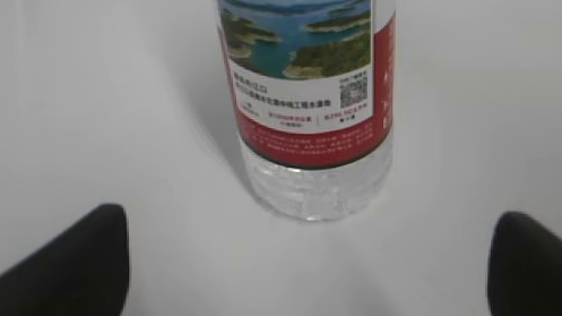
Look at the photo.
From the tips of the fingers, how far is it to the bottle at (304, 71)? My estimate: 6.3cm.
